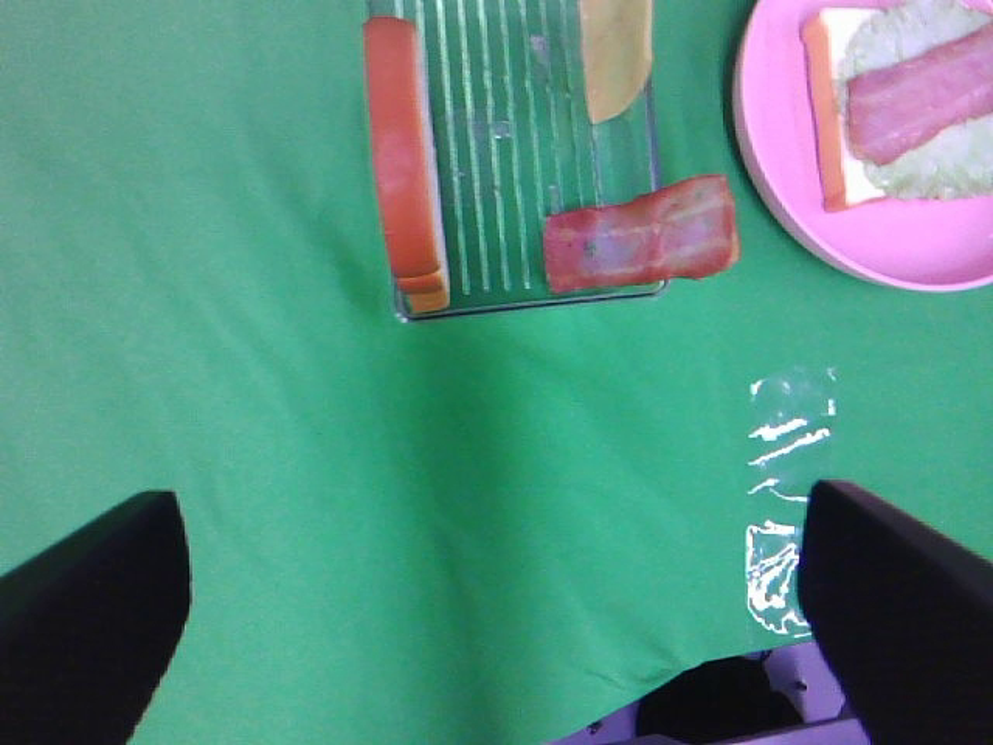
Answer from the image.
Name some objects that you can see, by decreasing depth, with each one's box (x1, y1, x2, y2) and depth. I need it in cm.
pink plate: [734, 0, 993, 292]; 42.9 cm
clear plastic wrapper: [745, 366, 838, 639]; 42.1 cm
dark red meat slice: [847, 23, 993, 165]; 40.2 cm
tan oval piece: [580, 0, 652, 124]; 37.4 cm
dark red meat slice: [545, 175, 740, 293]; 34.4 cm

